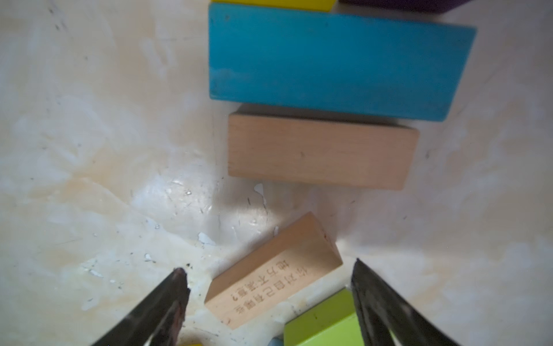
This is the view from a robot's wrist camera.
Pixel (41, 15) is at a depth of 8.0 centimetres.
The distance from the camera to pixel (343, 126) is 7.7 centimetres.
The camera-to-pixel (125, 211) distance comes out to 10.8 centimetres.
